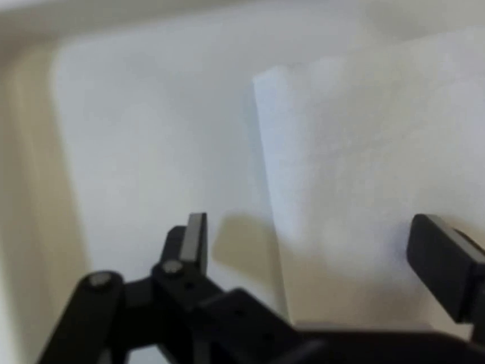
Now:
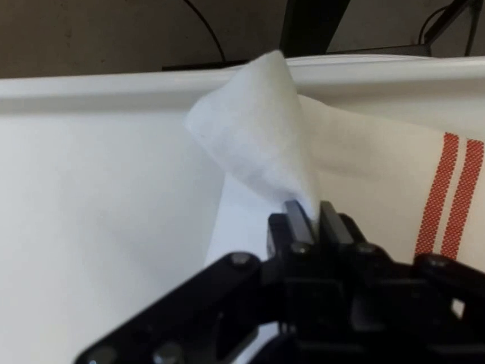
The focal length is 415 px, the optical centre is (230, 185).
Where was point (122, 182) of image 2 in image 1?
[391, 91]
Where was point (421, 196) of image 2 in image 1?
out of view
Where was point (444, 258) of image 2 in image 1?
on the gripper
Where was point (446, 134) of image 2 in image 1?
out of view
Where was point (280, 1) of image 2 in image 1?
out of view
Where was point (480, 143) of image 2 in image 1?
out of view
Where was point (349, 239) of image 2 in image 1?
on the gripper
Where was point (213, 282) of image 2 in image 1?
on the gripper
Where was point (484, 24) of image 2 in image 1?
out of view
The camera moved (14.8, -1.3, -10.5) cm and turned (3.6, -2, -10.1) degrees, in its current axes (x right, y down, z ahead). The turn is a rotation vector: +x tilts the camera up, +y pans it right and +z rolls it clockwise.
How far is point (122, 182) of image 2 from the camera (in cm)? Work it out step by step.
In image 1: (391, 91)
Lens distortion: small
Corrected for the turn = (391, 91) rotated by (-3.6, 2, 10.1) degrees = (418, 148)
Disparity in x = 418 − 122 = 296 px
Pixels from centre = 418 − 230 = 188 px
Depth = (focal length × move right − pixels from centre × move ahead) / disparity = (415 × 14.8 − 188 × (-10.5)) / 296 = (6142 − (-1974)) / 296 = 8116 / 296 = 27.4 cm
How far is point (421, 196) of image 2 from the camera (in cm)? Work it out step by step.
In image 1: out of view, so can't triangulate
Depth by eye ≈ 26.1 cm
